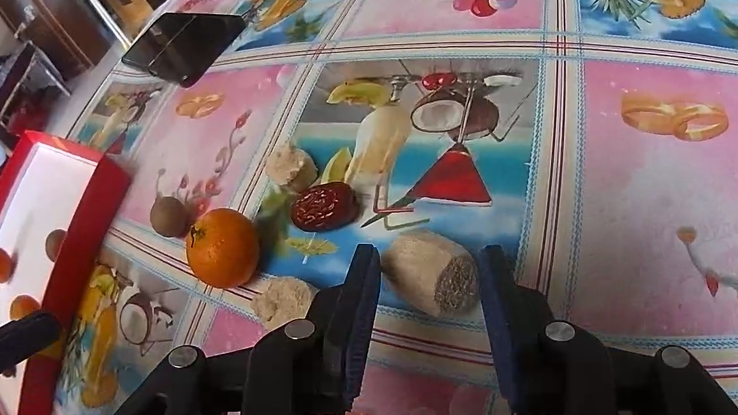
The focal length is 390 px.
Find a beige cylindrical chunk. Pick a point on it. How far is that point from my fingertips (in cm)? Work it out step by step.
Where the fingertips would meet: pixel (427, 263), depth ≈ 12.9 cm
Beige cylindrical chunk: pixel (431, 279), depth ≈ 11.4 cm
Forward = object depth - fingertip depth = 11.4 - 12.9 = -1.5 cm
Right of the fingertips ≈ 0.1 cm
Down from the fingertips ≈ 0.1 cm
Total distance = sqrt(forward^2 + right^2 + down^2) = sqrt((-1.5)^2 + 0.1^2 + 0.1^2) = 1.5 cm
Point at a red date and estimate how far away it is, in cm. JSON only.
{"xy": [326, 206], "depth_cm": 15.4}
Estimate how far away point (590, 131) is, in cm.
15.8
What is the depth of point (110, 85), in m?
0.318
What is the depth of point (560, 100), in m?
0.172
